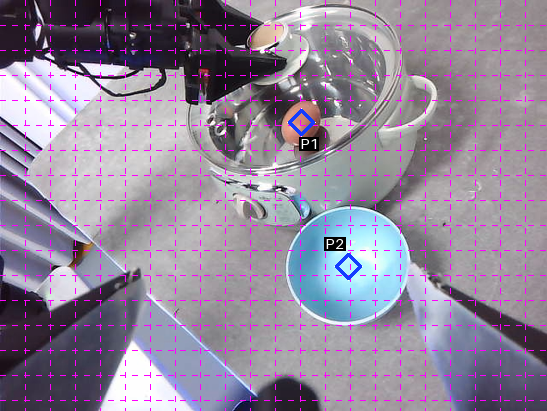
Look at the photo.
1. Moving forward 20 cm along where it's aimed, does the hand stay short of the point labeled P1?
Yes
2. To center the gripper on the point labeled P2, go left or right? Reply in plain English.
Looks like right.
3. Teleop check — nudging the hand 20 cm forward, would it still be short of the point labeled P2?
Yes
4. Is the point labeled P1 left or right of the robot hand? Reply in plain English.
The answer is right.
